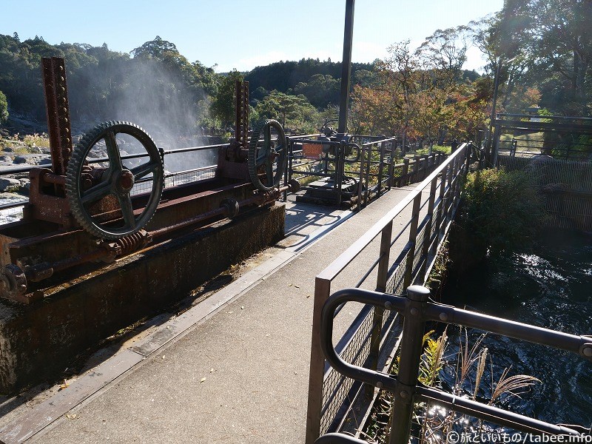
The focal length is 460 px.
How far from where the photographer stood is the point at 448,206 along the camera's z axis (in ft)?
27.5

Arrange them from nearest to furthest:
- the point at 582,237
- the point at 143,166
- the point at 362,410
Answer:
the point at 362,410
the point at 143,166
the point at 582,237

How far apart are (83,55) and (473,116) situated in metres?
72.8

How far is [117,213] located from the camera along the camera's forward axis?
427cm

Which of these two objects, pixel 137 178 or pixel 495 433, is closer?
pixel 495 433

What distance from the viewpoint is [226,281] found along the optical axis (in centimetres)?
542

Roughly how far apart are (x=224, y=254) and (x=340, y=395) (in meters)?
3.11

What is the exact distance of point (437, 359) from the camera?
297 cm

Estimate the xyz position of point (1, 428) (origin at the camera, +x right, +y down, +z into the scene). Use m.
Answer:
(-1.84, 1.29, 2.90)

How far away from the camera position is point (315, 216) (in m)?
8.81

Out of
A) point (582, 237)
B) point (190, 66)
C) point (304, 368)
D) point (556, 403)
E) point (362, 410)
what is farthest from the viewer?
point (190, 66)

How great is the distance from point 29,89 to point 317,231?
242 ft

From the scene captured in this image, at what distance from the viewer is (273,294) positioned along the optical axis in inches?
199

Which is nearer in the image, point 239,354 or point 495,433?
point 495,433

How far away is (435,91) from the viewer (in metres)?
28.4

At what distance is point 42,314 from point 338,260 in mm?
2476

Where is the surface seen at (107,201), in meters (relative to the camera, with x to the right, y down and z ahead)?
(-1.70, -0.18, 4.18)

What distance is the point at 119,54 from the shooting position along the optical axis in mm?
79375

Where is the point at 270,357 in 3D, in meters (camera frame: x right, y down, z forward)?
(-0.21, 1.11, 3.81)

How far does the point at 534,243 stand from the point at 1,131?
192 ft

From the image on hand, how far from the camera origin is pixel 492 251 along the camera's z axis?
35.6ft

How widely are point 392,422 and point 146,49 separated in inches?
3427

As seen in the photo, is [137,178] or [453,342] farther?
[453,342]
